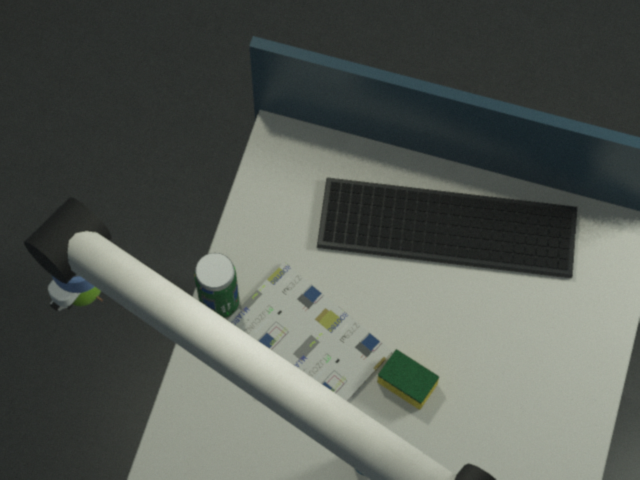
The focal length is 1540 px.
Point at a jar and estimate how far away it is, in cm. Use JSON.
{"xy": [217, 284], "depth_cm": 244.1}
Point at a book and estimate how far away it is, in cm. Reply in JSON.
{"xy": [311, 332], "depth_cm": 254.6}
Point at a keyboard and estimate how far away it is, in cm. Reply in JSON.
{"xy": [448, 227], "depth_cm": 261.8}
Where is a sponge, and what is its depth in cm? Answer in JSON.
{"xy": [408, 379], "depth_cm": 248.2}
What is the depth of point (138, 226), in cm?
363.1
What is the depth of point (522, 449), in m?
2.48
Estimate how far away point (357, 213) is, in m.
2.62
